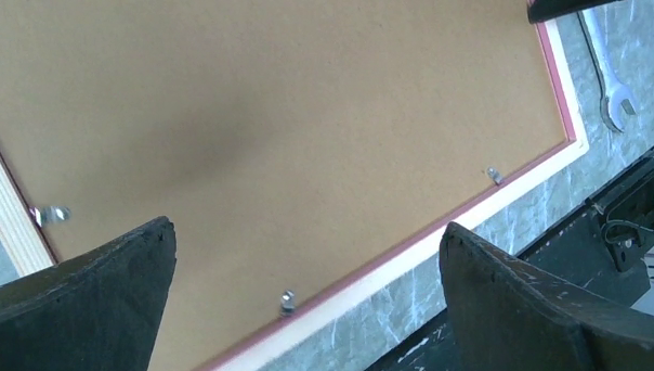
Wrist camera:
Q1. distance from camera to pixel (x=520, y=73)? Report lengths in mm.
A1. 414 mm

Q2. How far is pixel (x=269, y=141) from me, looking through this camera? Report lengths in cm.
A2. 30.7 cm

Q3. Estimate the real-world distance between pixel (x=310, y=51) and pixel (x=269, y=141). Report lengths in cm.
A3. 6.9 cm

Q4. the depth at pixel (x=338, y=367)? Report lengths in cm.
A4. 33.7 cm

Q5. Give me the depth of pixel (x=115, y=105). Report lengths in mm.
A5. 264 mm

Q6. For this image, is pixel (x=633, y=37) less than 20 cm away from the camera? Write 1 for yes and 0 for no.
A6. 0

